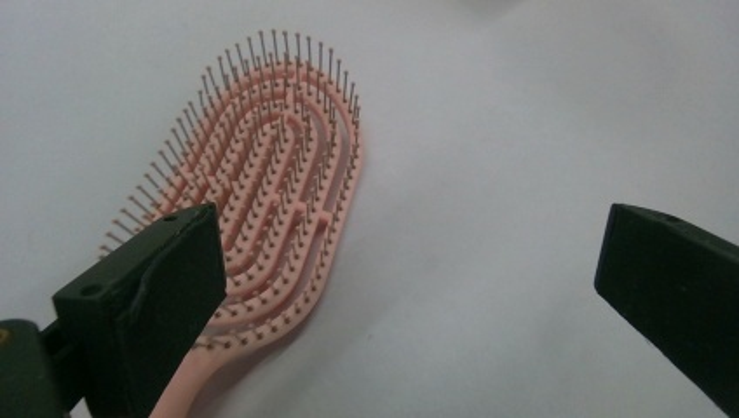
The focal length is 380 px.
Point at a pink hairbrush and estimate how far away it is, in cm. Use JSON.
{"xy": [262, 154], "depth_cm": 16.3}
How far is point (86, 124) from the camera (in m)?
0.166
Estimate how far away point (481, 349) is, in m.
0.145
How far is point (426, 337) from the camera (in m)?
0.145
